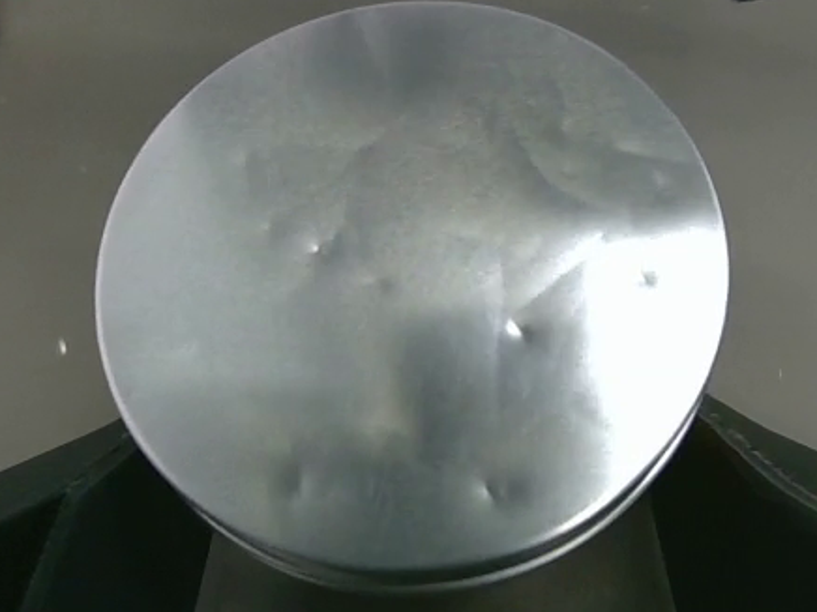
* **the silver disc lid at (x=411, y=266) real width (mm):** 79
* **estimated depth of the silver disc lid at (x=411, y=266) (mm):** 91
